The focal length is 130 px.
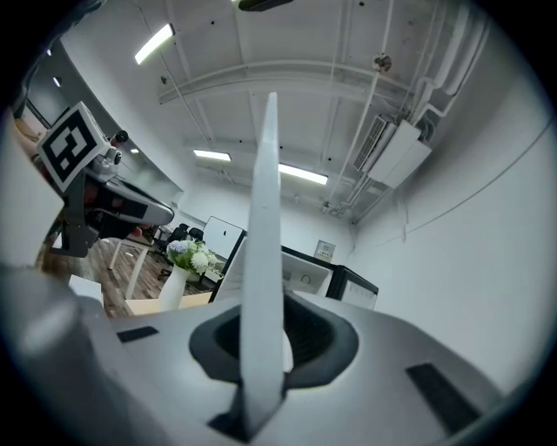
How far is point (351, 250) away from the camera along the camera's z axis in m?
3.07

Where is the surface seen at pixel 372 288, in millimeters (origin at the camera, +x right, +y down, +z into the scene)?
(452, 317, 526)

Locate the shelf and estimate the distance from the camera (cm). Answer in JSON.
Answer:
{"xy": [305, 275], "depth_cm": 63.6}

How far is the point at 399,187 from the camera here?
1.79 meters

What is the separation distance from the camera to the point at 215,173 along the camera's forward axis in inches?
156.66

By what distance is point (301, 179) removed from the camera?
3.08m

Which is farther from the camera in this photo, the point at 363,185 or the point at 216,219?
the point at 216,219

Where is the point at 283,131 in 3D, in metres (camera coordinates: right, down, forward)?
(0.071, -1.809, 2.245)

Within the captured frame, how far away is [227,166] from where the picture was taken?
11.759 feet

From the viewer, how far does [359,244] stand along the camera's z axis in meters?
2.75

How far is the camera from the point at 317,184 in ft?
9.79

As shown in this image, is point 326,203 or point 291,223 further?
point 291,223

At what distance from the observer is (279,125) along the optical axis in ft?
7.05

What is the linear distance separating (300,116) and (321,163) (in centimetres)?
102.0

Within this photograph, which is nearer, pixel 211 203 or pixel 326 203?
pixel 326 203

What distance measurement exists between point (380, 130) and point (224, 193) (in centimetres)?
410.8

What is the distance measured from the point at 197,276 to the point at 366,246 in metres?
4.00

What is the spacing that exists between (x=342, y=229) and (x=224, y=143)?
388.4cm
